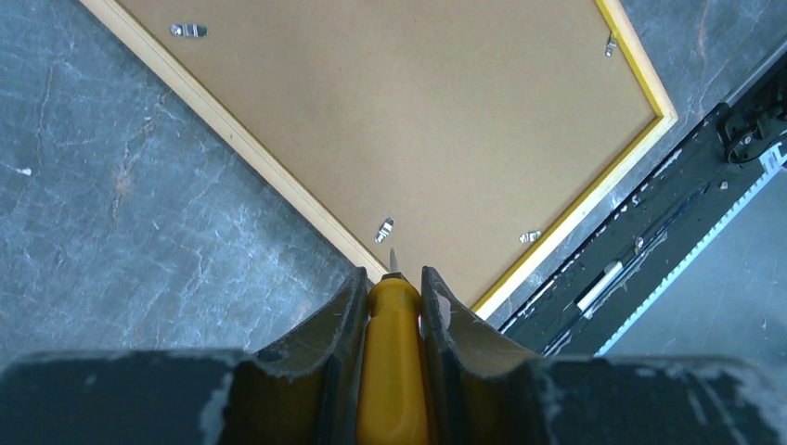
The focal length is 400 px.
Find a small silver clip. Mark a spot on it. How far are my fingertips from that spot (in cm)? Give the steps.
Where the fingertips would meet: at (394, 274), depth: about 14.9 cm
Small silver clip: at (184, 30), depth: about 27.5 cm
Ahead = object depth - fingertip depth = 27.5 - 14.9 = 12.6 cm
Right of the fingertips: about -14.7 cm
Down from the fingertips: about -15.3 cm
Total distance = sqrt(ahead^2 + right^2 + down^2) = sqrt(12.6^2 + (-14.7)^2 + (-15.3)^2) = 24.7 cm
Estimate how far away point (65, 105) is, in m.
0.271
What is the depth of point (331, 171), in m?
0.324
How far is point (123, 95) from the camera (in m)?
0.280
